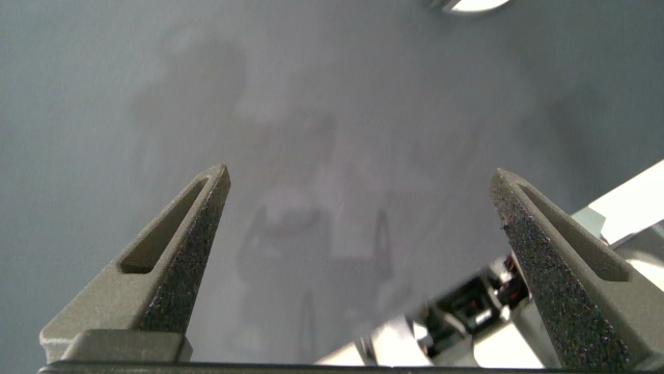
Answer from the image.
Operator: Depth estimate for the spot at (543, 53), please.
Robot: around 33.7 cm
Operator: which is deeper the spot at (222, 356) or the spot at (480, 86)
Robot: the spot at (480, 86)
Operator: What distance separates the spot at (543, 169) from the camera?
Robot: around 33.1 cm
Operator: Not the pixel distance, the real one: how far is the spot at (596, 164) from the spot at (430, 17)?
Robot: around 22.5 cm
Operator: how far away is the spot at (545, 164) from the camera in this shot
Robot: around 33.2 cm
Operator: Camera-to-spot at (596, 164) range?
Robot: around 33.9 cm
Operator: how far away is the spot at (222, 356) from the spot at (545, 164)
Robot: around 35.0 cm
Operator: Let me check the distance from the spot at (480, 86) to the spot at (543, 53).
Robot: around 7.8 cm
